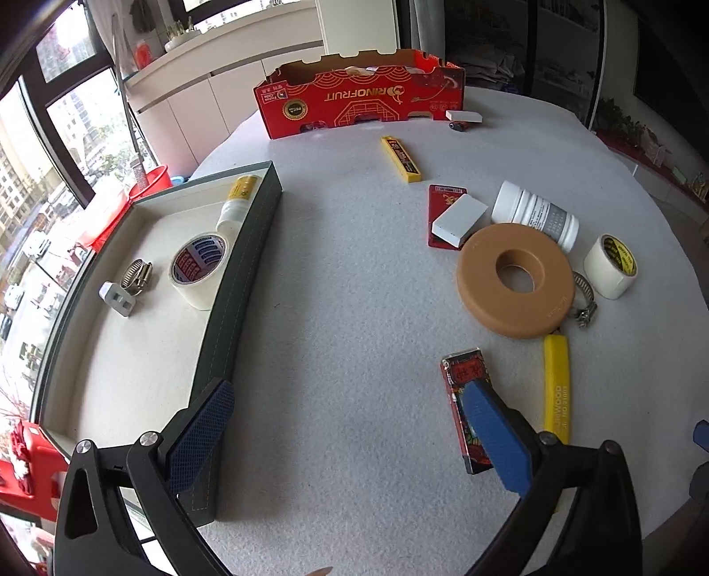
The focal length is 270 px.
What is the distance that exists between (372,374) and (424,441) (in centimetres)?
4.7

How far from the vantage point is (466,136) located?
0.283 meters

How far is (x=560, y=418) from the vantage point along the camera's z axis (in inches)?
4.22

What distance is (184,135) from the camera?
107.3 centimetres

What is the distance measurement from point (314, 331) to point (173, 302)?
0.123 meters

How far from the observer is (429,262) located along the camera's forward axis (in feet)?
0.600

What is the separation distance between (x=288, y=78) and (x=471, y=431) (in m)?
0.623

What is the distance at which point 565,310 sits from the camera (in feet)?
0.407

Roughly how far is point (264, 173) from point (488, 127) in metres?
0.322

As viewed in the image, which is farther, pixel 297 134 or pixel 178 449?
pixel 297 134

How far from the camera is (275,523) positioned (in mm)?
107

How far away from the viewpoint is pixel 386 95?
0.287m

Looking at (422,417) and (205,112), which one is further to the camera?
(205,112)

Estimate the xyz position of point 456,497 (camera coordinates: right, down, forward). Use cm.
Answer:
(5.5, 10.0, 10.5)

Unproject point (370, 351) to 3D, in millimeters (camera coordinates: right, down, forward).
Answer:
(13, 28, 155)

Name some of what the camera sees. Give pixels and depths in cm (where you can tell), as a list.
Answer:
- white block (464,116): 28.6 cm
- yellow knife (556,390): 11.6 cm
- red card (437,204): 19.9 cm
- red cardboard fruit box (359,98): 29.0 cm
- white tape roll (611,266)
- white clip (115,299): 17.2 cm

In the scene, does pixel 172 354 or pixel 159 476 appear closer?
pixel 159 476

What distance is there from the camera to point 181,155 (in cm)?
118.9
